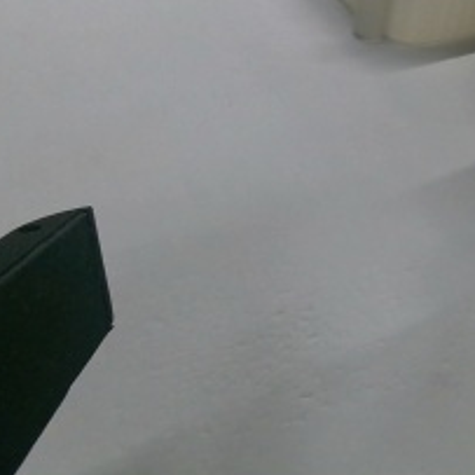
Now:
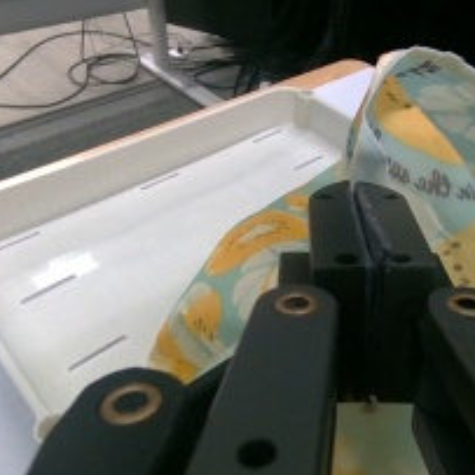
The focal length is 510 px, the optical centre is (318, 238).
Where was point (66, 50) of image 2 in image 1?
out of view
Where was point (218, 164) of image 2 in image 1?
out of view
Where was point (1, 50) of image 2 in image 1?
out of view
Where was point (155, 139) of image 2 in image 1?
out of view
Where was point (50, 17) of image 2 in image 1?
out of view
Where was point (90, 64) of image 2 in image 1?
out of view
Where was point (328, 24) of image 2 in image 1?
out of view
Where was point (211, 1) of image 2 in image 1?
out of view
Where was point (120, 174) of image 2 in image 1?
out of view
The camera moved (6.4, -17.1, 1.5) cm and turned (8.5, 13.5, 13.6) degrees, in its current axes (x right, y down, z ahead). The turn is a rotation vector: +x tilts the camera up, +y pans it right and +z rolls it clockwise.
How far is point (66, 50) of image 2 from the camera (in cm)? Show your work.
Same point in image 1: out of view, so can't triangulate
Depth ≈ 204.6 cm
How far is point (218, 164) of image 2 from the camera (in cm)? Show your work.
Same point in image 1: out of view, so can't triangulate
Depth ≈ 44.1 cm
